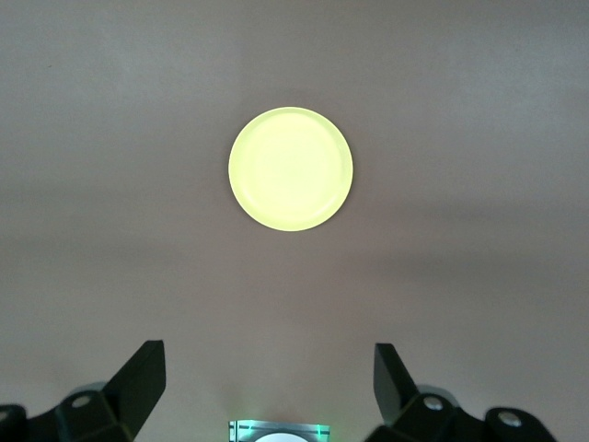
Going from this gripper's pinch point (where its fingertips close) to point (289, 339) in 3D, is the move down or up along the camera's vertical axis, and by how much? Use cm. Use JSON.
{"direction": "down", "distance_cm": 14.4}

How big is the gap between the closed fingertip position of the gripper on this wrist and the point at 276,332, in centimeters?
47.4

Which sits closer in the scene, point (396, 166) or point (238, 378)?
point (396, 166)

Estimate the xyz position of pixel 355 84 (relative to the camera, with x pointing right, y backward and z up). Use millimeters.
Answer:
(84, -507, 197)

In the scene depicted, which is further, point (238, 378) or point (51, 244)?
point (238, 378)

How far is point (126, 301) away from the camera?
2.001 ft

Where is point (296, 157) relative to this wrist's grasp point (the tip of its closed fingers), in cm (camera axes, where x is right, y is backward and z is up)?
(1.1, -37.1, 15.8)

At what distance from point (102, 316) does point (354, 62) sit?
586 mm

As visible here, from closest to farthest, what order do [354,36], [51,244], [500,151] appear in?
1. [354,36]
2. [500,151]
3. [51,244]

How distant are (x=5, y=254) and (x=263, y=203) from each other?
446 millimetres

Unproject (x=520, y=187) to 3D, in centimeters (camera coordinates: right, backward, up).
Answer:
(34.1, -54.0, 5.4)

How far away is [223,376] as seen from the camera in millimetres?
647

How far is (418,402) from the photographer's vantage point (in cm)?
10.5

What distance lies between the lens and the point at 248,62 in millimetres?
502

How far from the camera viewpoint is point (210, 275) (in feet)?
1.944

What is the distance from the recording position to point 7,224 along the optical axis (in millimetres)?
576

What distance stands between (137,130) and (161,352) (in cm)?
46.7

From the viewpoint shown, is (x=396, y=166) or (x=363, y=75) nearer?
(x=363, y=75)

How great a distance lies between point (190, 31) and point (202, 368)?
1.814ft

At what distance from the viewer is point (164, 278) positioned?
1.956 feet

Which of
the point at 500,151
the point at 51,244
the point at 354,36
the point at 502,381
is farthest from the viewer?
the point at 502,381

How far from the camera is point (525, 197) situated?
0.544m

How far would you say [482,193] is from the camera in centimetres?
54.4

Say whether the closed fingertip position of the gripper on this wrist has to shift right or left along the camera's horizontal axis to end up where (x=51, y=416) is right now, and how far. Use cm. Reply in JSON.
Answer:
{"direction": "left", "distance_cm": 6.1}

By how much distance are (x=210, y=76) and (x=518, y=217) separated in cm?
51.4

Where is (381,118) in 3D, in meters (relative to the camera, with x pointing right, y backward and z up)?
(0.123, -0.519, 0.152)

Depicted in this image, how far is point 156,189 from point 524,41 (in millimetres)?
571
